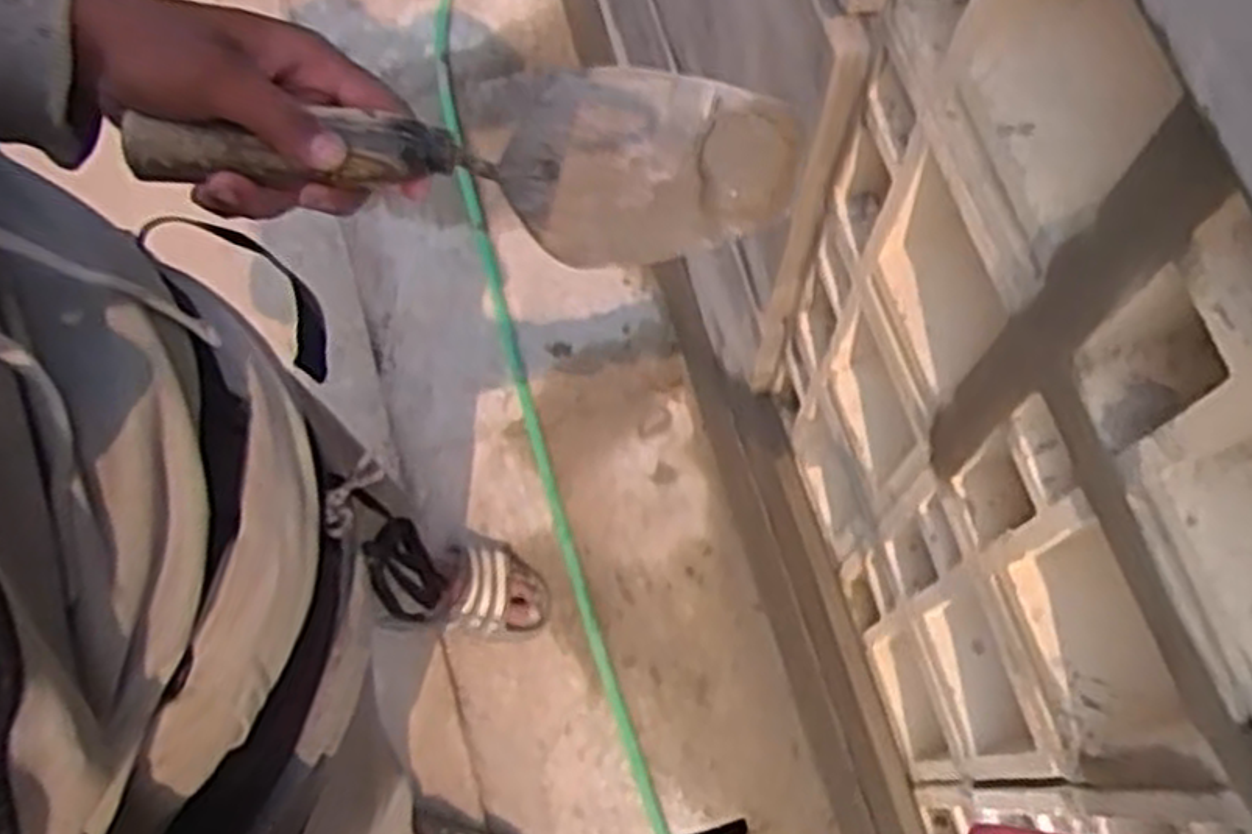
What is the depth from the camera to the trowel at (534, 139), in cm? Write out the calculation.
Edges: (122, 156), (802, 156)
Real size across the line of sight ~ 30.5 cm
Apparent size = 802 - 122 = 680 px
Focal length ~ 1100 px
Distance from the camera = focal length * real size / apparent size = 1100 * 30.5 / 680 = 49.3 cm
